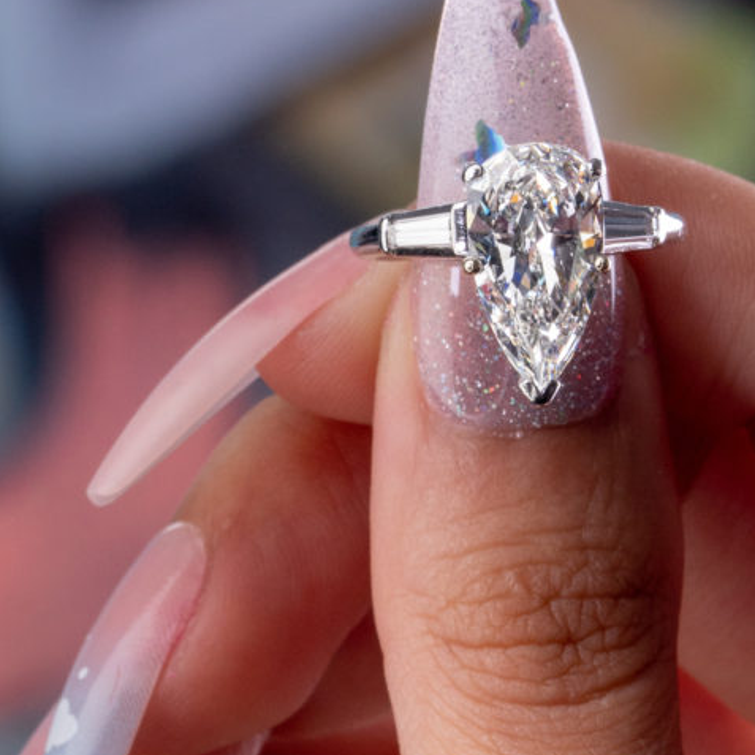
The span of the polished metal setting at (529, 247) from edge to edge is 1.9 centimeters.
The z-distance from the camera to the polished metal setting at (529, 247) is 12.8 centimeters.
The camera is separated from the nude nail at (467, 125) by 13.5 centimeters.
